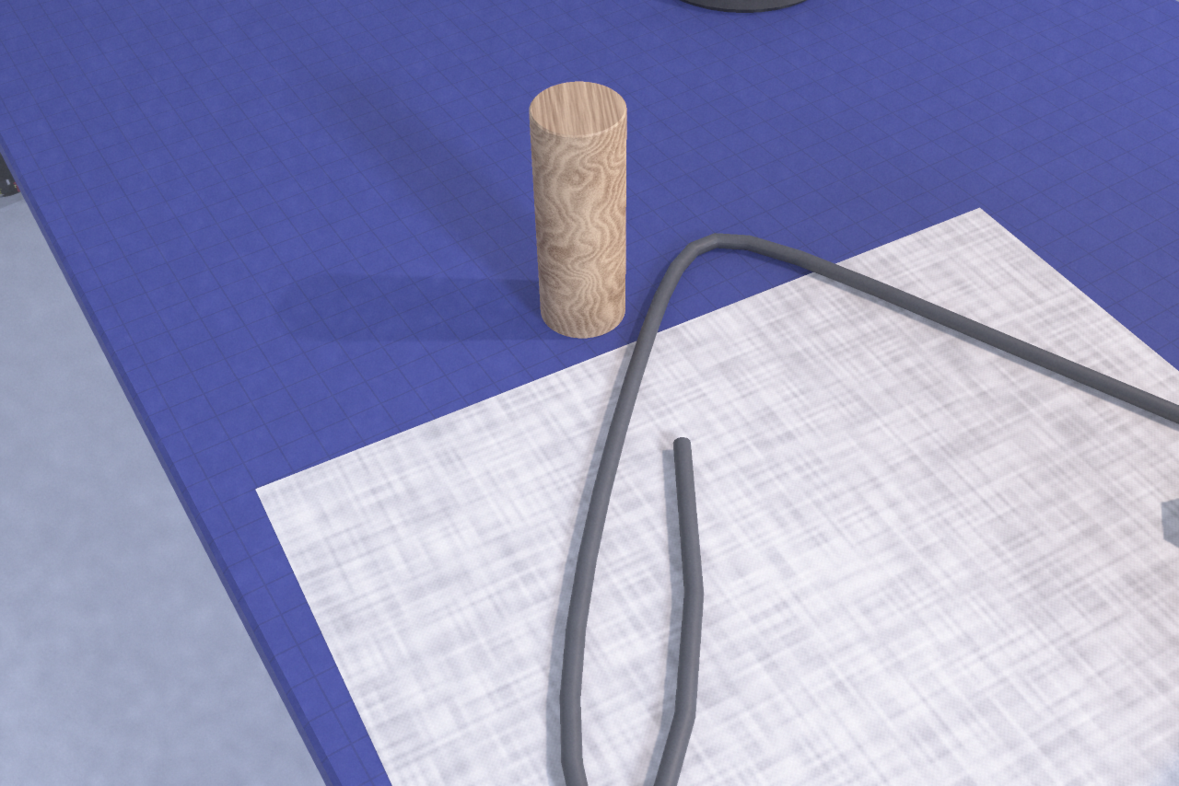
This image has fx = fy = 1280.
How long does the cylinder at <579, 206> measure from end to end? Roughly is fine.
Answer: 9 cm
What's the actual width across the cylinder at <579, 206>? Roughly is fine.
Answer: 3 cm
